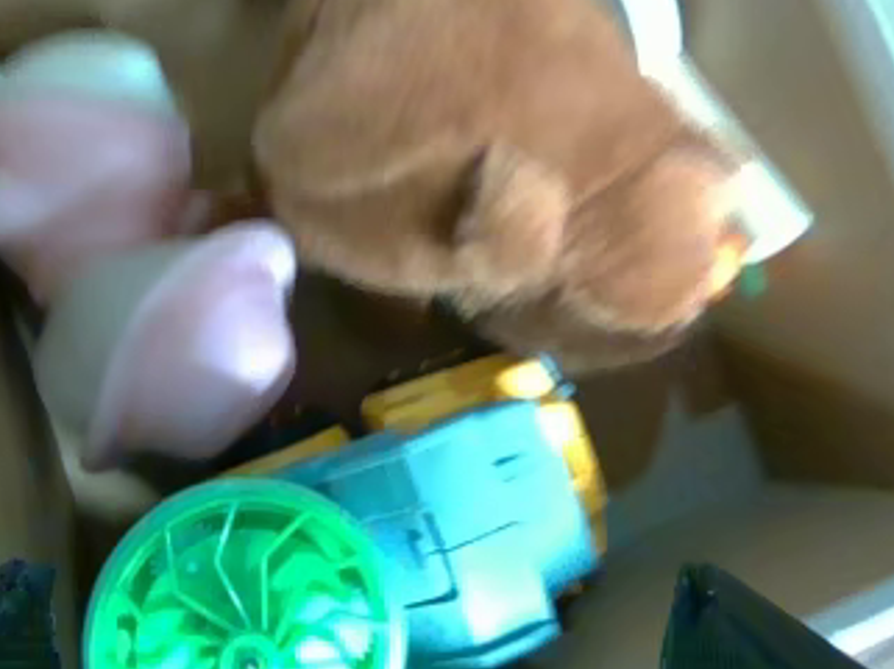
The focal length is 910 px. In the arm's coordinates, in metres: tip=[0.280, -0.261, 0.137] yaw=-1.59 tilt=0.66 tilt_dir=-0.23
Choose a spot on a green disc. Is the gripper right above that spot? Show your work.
Green disc: pixel (243, 620)
Going straight down, the gripper lands at: (287, 560)
Gap right in the image ≈ -0.007 m
Gap up in the image ≈ -0.009 m
Image right, in the arm's axes = (cos(yaw), sin(yaw)) = (cos(-1.59), sin(-1.59)) = (-0.019, -1.000)
Image up, in the arm's axes = (-sin(yaw), cos(yaw)) = (1.000, -0.019)
Move = gap right × image right + gap up × image up = -0.007 × (-0.019, -1.000) + (-0.009) × (1.000, -0.019) = (-0.009, 0.007) m
New position = tip + move = (0.280, -0.261) + (-0.009, 0.007) = (0.271, -0.254) m
Distance to move = √((-0.009)² + 0.007²) = 0.011 m
Lined up (within 0.02 m)? 0.011 < 0.02, so yes
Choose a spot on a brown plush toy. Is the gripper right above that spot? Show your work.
Brown plush toy: pixel (491, 177)
Going straight down, the gripper lands at: (287, 560)
Gap right in the image ≈ 0.038 m
Gap up in the image ≈ 0.069 m
Image right, in the arm's axes = (cos(yaw), sin(yaw)) = (cos(-1.59), sin(-1.59)) = (-0.019, -1.000)
Image up, in the arm's axes = (-sin(yaw), cos(yaw)) = (1.000, -0.019)
Move = gap right × image right + gap up × image up = 0.038 × (-0.019, -1.000) + 0.069 × (1.000, -0.019) = (0.068, -0.039) m
New position = tip + move = (0.280, -0.261) + (0.068, -0.039) = (0.348, -0.300) m
Distance to move = √(0.068² + (-0.039)²) = 0.078 m
Lined up (within 0.02 m)? 0.078 ≥ 0.02, so no
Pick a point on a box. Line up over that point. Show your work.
Box: pixel (881, 469)
Going straight down, the gripper lands at: (287, 560)
Gap right in the image ≈ 0.141 m
Gap up in the image ≈ 0.016 m
Image right, in the arm's axes = (cos(yaw), sin(yaw)) = (cos(-1.59), sin(-1.59)) = (-0.019, -1.000)
Image up, in the arm's axes = (-sin(yaw), cos(yaw)) = (1.000, -0.019)
Move = gap right × image right + gap up × image up = 0.141 × (-0.019, -1.000) + 0.016 × (1.000, -0.019) = (0.013, -0.141) m
New position = tip + move = (0.280, -0.261) + (0.013, -0.141) = (0.293, -0.402) m
Distance to move = √(0.013² + (-0.141)²) = 0.142 m
Lined up to begin with (within 0.02 m)? 0.142 ≥ 0.02, so no
